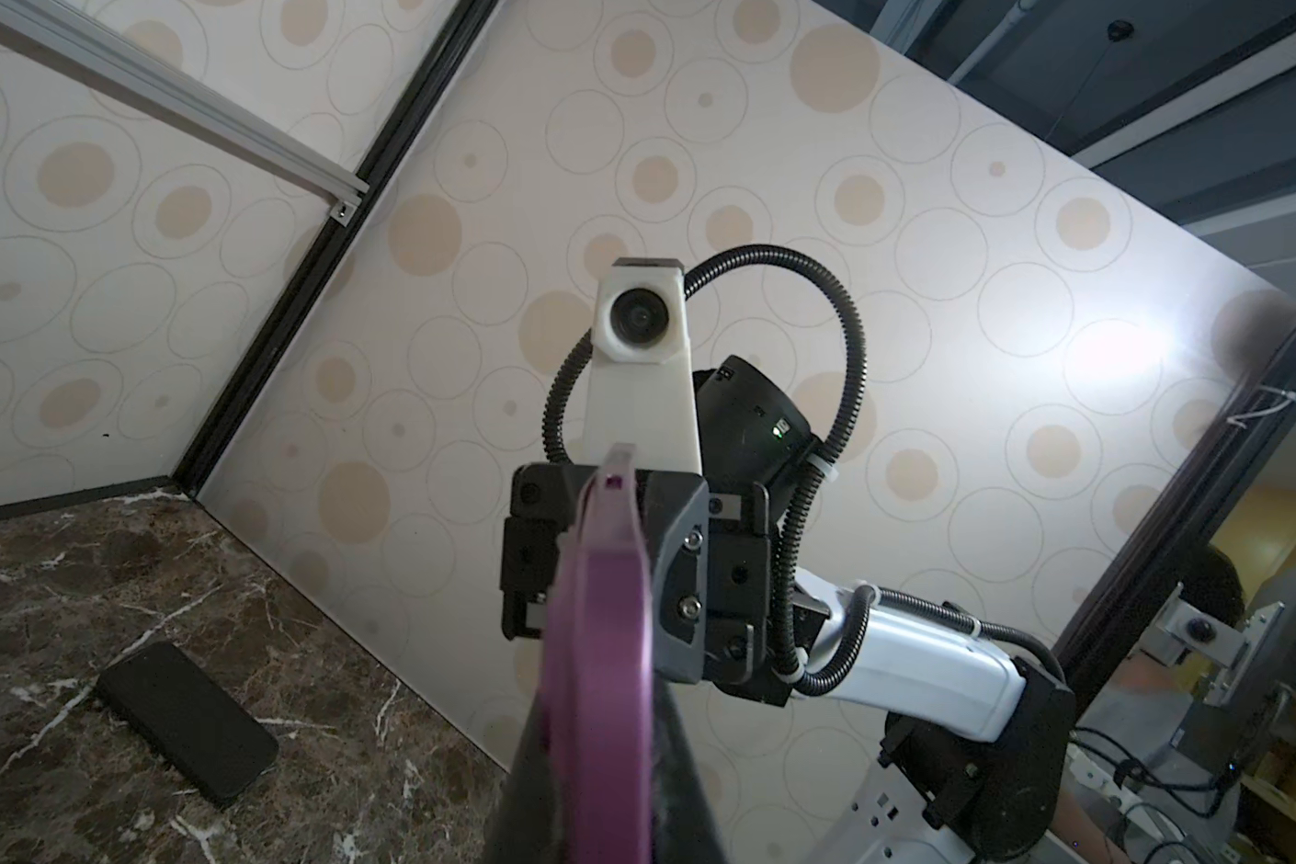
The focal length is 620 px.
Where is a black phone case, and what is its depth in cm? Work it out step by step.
Pixel: (154, 689)
Endpoints: (125, 660), (253, 779)
Apparent size = √((253 - 125)² + (779 - 660)²) = 175 px
Real size ≈ 14.9 cm
Depth = focal length × real size / apparent size = 620 × 14.9 / 175 = 52.8 cm
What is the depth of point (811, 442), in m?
0.314
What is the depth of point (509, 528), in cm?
25.4
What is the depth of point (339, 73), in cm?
69.6
